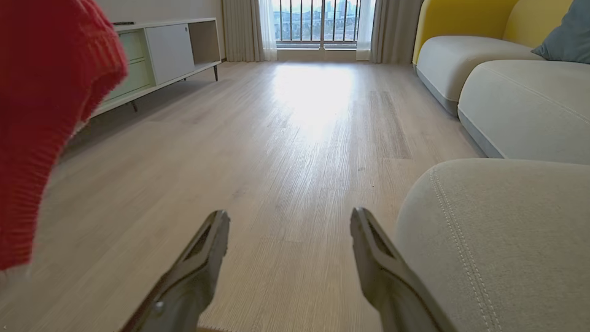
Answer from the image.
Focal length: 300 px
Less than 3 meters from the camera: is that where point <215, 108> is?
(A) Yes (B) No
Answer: A
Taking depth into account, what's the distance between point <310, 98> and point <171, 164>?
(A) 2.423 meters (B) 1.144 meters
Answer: B
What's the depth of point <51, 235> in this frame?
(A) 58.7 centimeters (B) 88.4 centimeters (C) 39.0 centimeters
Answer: B
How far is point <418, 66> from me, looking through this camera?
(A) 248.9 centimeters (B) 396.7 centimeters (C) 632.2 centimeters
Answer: A
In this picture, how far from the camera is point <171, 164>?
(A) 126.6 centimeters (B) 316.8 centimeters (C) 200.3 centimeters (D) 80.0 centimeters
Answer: A
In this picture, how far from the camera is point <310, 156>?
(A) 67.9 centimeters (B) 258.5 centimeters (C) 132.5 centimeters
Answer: C
